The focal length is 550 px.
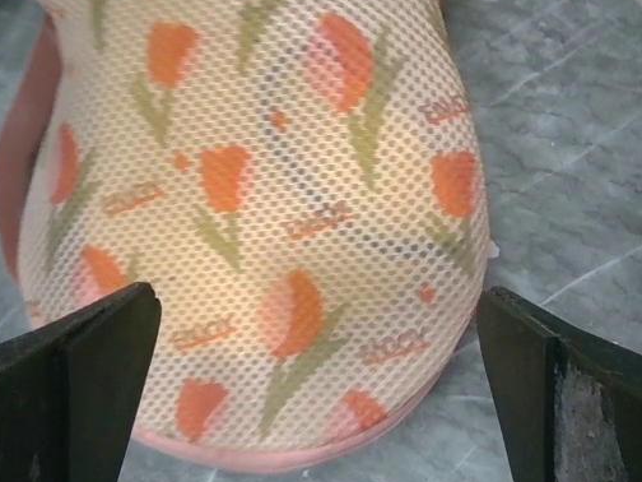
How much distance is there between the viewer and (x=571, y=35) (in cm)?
20.2

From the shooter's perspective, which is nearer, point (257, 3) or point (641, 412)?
point (641, 412)

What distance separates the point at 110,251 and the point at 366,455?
0.123 m

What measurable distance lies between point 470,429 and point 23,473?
0.161 metres

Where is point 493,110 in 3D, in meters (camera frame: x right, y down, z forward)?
(0.066, -0.050, 0.208)

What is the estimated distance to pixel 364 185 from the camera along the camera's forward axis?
171 millimetres

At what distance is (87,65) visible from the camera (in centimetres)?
19.1

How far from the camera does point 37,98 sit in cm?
23.6

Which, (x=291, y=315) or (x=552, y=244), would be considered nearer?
(x=291, y=315)

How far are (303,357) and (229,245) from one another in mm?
44

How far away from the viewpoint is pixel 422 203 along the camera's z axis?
16.8cm

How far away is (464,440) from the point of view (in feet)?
0.681

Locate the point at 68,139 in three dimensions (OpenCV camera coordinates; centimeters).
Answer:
(-9.0, -3.6, 19.8)

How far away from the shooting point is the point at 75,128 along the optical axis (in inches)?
7.68

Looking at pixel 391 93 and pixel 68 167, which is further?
pixel 68 167

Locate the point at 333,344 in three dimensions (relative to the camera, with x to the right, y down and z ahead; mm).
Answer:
(4, 33, 177)

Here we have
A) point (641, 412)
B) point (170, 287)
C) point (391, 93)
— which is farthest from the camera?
point (170, 287)

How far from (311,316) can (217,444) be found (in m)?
0.053

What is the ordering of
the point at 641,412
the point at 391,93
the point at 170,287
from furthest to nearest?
the point at 170,287
the point at 391,93
the point at 641,412

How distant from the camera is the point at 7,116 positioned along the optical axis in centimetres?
24.4

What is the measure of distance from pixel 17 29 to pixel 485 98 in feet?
0.717

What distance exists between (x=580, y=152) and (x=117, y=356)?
0.171m

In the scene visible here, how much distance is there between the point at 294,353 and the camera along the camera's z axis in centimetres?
17.8
